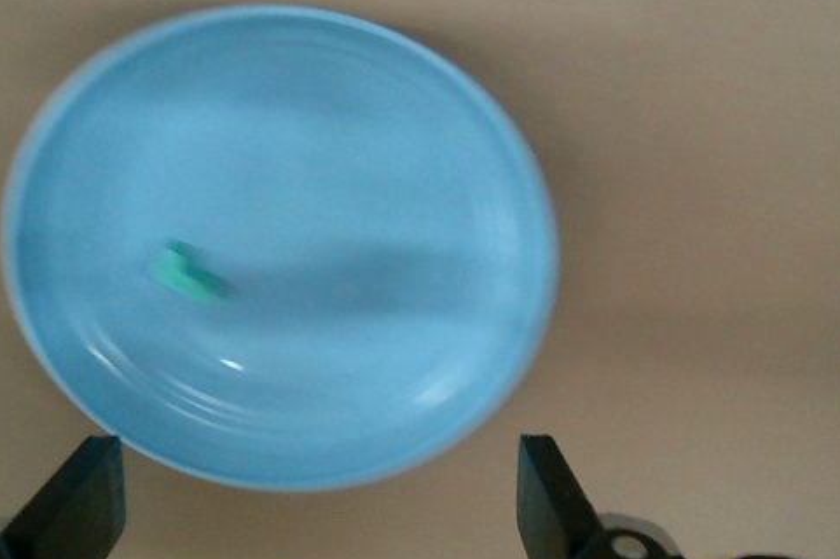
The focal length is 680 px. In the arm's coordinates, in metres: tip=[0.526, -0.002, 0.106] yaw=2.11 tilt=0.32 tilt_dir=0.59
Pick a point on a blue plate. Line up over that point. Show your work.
Blue plate: pixel (280, 247)
Where the gripper would land: (332, 244)
Error right in the image ~ -0.020 m
Error up in the image ~ -0.001 m
Image right, in the arm's axes = (cos(yaw), sin(yaw)) = (cos(2.11), sin(2.11)) = (-0.513, 0.858)
Image up, in the arm's axes = (-sin(yaw), cos(yaw)) = (-0.858, -0.513)
Move = error right * image right + error up * image up = -0.020 * (-0.513, 0.858) + (-0.001) * (-0.858, -0.513) = (0.011, -0.017) m
Goal = tip + move = (0.526, -0.002) + (0.011, -0.017) = (0.537, -0.019) m
Length of the move = sqrt(0.011**2 + (-0.017)**2) = 0.02025 m
Lined up to begin with (within 0.02 m)? 0.02025 >= 0.02, so no
